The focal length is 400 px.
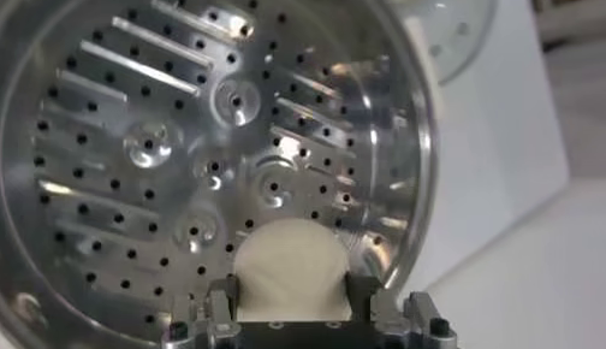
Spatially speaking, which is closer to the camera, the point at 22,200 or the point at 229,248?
the point at 22,200

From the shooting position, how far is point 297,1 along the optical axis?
31.6cm

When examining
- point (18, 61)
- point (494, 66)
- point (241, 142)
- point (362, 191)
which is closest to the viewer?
point (18, 61)

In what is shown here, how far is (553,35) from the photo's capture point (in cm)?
137.8

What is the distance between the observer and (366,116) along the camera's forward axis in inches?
13.74

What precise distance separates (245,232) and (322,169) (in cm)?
8.5

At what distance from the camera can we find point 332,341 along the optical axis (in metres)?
0.15

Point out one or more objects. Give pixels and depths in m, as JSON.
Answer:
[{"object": "perforated tray", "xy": [178, 146], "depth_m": 0.293}]

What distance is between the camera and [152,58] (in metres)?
0.28

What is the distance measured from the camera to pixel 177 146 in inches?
11.50

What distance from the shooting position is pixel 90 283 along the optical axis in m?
0.28

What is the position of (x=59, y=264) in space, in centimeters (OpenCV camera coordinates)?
(-17.2, 6.3, 26.4)

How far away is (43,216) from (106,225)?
41 millimetres

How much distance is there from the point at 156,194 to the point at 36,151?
8.3cm

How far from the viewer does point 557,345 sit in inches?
17.65

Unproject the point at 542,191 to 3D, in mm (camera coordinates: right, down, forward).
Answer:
(393, 30, 673)

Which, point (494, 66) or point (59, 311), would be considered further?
point (494, 66)

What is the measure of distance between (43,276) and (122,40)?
0.17 metres
